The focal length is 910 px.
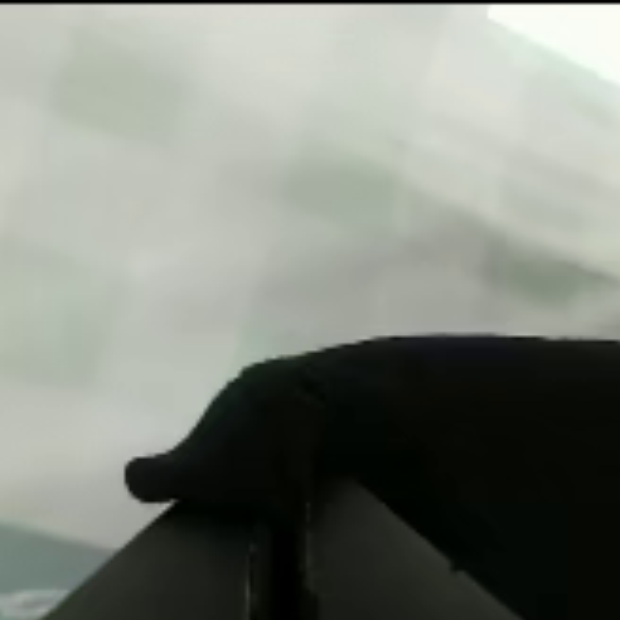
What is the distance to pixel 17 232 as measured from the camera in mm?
262

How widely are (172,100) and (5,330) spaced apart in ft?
0.288

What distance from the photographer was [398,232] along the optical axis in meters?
0.309

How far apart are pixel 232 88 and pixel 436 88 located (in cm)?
7.4

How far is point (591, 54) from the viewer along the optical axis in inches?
13.54

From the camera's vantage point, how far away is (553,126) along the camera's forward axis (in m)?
0.336

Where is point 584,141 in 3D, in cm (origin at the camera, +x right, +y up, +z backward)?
(10.1, 6.2, -34.0)

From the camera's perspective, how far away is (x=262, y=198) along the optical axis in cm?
29.2

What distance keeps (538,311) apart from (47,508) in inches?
7.13

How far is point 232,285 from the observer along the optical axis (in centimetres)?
28.5

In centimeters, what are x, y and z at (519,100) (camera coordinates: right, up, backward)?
(7.6, 7.6, -33.1)

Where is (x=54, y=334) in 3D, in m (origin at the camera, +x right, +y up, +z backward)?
(-0.074, -0.007, -0.262)

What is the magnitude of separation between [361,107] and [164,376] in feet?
0.370

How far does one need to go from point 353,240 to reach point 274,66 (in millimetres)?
62

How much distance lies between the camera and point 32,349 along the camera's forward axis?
0.259 metres

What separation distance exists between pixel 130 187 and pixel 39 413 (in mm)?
73

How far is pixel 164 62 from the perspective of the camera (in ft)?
0.933

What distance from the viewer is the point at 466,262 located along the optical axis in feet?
1.047
